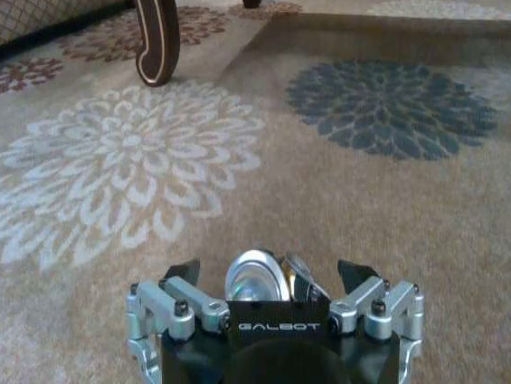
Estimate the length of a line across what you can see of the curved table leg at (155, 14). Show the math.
Real span ≈ 8.0 cm
Opposite edges: (138, 17), (176, 11)
Span in pixels = √((176 − 138)² + (17 − 11)²) = 38 px
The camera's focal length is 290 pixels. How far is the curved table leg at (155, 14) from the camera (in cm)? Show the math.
Depth = focal length × real span / span in pixels = 290 × 8.0 / 38 = 61.1 cm
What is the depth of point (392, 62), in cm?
69.9
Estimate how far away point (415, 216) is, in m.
0.345
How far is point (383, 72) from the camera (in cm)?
66.0
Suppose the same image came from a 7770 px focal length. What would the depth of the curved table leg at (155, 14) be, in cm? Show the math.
Depth = focal length × real span / span in pixels = 7770 × 8.0 / 38 = 1635.8 cm
